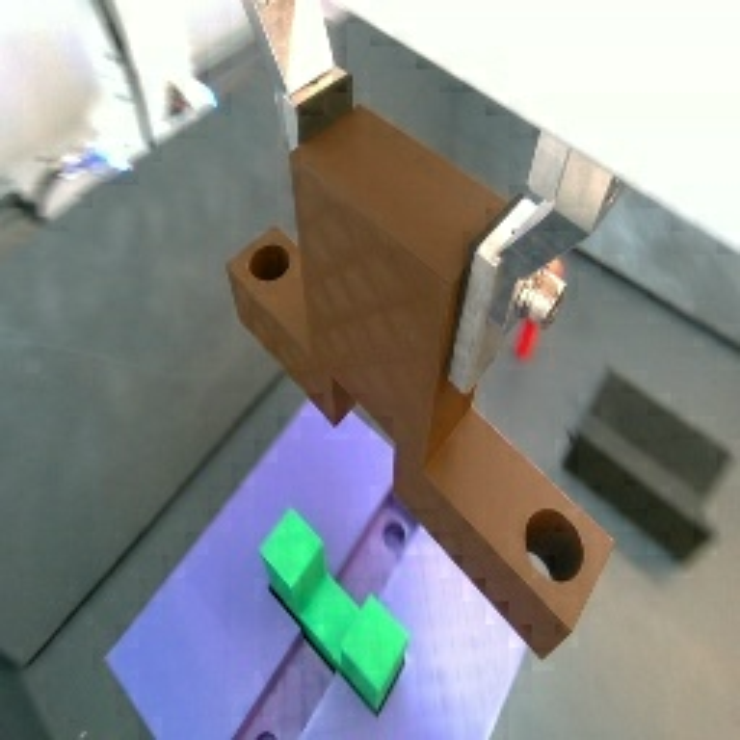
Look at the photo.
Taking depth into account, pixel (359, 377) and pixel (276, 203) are 354 millimeters apart.
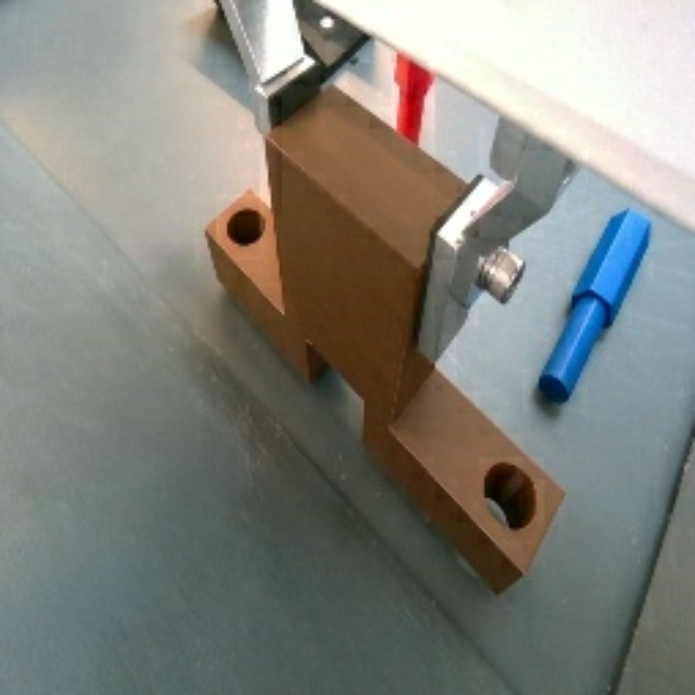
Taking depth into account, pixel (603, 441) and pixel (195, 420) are 190 millimeters apart.
